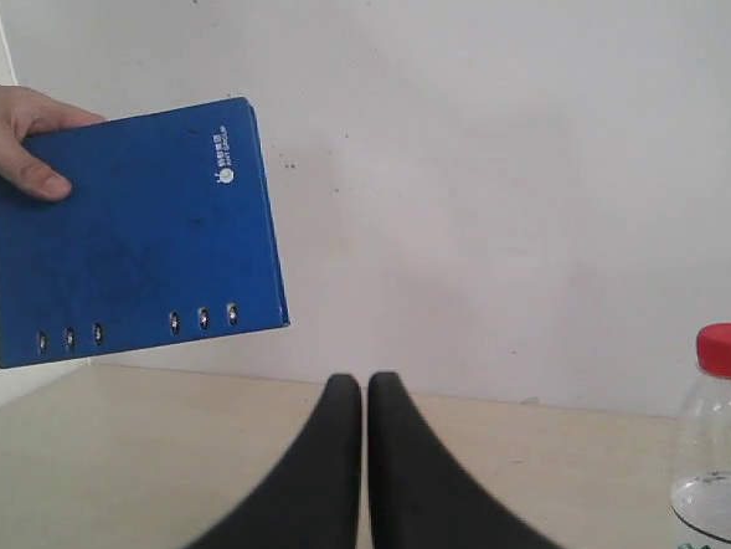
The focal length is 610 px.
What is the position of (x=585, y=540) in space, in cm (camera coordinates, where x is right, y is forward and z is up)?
(18.4, 52.6, -22.3)

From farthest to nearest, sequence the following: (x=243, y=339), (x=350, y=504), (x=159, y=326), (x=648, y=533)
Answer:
(x=243, y=339) > (x=648, y=533) > (x=159, y=326) > (x=350, y=504)

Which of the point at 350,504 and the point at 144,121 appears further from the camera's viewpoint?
the point at 144,121

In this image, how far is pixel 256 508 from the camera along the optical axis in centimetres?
7.4

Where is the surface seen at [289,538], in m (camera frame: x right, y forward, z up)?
(-0.008, 0.067, -0.028)

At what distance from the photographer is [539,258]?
2.243ft

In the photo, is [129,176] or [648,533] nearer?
[129,176]

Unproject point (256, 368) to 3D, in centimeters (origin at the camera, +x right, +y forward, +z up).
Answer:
(-16.5, 93.2, -14.1)

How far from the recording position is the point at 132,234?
34.8 cm

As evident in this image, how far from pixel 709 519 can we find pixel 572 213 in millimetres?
369

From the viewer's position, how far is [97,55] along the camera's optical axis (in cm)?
88.0

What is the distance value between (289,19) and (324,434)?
2.367ft

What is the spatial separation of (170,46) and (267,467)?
55.8cm

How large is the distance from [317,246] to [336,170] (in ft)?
0.356

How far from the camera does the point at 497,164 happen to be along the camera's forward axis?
2.201 ft

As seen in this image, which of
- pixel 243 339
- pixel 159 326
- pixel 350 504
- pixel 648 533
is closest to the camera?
pixel 350 504

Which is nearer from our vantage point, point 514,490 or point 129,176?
point 129,176

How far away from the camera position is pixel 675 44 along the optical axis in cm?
56.3

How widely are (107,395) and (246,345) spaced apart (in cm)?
25.1

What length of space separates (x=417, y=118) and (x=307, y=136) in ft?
0.496

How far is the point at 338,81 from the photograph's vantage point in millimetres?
724

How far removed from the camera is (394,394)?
106mm

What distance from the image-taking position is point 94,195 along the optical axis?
35.4 centimetres
